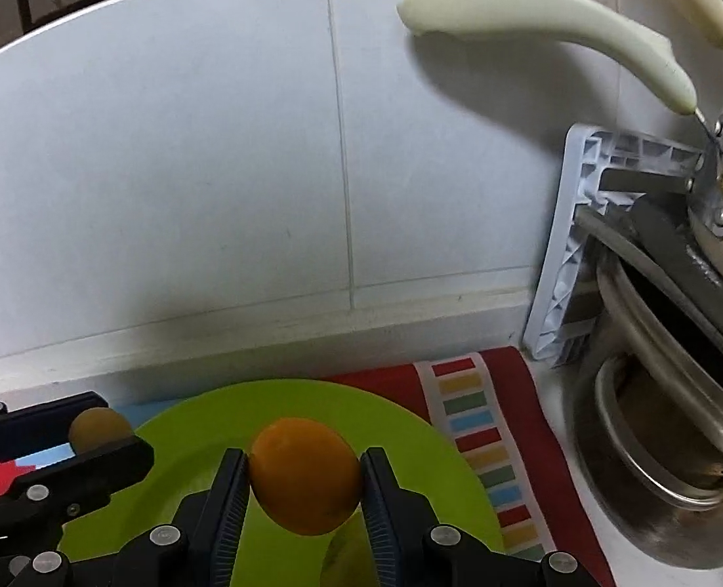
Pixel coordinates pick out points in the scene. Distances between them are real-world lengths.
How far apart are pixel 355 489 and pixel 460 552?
1.64 inches

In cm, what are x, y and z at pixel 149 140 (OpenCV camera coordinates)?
(-9.8, -7.7, 16.6)

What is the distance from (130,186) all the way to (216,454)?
153mm

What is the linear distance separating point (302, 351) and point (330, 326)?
2.3 centimetres

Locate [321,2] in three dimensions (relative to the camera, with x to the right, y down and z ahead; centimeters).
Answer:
(-1.2, -13.6, 15.2)

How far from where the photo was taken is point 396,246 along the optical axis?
0.776ft

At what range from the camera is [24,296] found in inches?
7.22

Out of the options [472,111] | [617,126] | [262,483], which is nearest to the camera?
[262,483]

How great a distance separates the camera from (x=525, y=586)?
0.060 meters

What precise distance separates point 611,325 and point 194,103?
22.1 cm

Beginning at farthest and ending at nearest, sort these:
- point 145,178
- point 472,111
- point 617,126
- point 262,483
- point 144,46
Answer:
1. point 617,126
2. point 472,111
3. point 145,178
4. point 144,46
5. point 262,483

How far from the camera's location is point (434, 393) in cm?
23.4

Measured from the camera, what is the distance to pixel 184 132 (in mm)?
169

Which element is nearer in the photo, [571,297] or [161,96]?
[161,96]

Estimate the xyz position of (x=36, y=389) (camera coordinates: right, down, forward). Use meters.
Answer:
(-0.217, 0.058, 0.201)

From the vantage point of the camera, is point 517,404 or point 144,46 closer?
point 144,46

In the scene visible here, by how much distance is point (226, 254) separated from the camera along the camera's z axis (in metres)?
0.211

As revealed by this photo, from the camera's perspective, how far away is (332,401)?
0.224 m

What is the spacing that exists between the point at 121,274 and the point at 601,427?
277 mm

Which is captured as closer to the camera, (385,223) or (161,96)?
(161,96)

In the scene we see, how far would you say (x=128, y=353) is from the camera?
219 millimetres

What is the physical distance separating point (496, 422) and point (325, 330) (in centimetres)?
11.7

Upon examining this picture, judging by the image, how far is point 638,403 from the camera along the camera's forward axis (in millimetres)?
150
